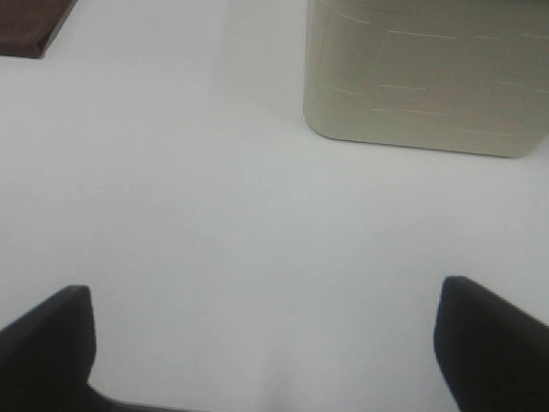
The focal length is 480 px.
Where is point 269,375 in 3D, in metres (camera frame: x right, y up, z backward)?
(-0.003, -0.112, -0.323)

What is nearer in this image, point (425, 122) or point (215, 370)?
point (215, 370)

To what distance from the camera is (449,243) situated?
0.387 metres

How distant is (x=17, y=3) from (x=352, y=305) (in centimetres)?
44.8

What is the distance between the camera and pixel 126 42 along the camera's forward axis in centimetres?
48.0

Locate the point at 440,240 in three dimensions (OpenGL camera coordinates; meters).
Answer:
(0.131, -0.027, -0.388)

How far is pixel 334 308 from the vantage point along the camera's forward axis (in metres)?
0.351

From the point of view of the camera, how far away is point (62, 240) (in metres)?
0.362

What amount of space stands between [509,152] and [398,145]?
0.306 feet

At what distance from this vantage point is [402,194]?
1.341 feet

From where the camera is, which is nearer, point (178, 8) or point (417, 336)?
point (417, 336)

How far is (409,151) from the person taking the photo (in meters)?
0.434

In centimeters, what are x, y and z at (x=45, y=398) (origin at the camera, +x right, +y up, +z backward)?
(-4.5, -3.8, -9.5)

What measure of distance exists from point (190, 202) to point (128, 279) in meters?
0.078

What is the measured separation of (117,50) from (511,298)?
0.413 m

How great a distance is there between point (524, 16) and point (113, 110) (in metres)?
0.328

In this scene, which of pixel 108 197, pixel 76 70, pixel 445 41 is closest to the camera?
pixel 445 41

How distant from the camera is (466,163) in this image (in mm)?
431

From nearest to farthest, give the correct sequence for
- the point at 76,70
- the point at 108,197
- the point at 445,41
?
the point at 445,41
the point at 108,197
the point at 76,70

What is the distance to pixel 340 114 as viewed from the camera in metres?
0.398

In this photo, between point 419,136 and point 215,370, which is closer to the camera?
point 215,370

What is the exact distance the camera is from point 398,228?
0.391 meters

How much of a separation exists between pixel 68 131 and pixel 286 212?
203 mm
